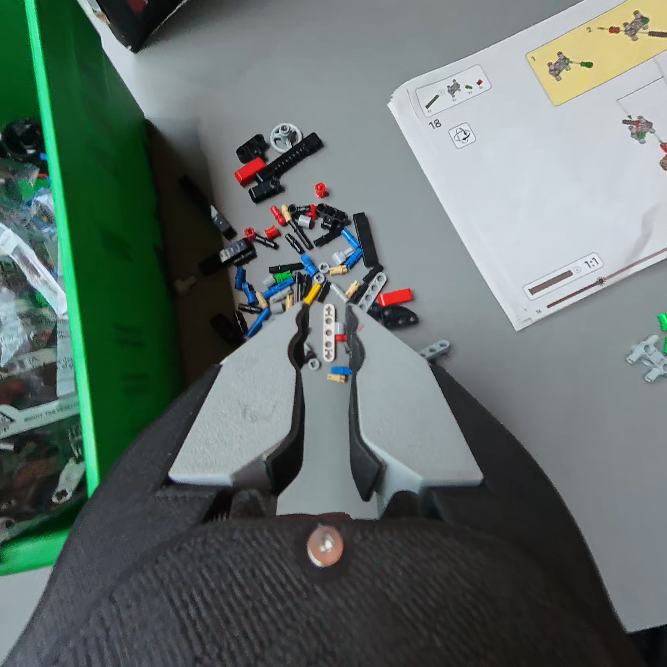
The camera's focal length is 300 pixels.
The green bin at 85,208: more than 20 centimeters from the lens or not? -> no
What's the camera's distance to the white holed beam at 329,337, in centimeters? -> 20.7 centimeters
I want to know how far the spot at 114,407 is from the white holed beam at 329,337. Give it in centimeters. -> 12.4 centimeters
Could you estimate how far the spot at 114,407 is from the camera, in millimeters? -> 121 millimeters
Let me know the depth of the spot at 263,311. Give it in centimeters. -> 20.7 centimeters
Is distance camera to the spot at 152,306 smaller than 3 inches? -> no
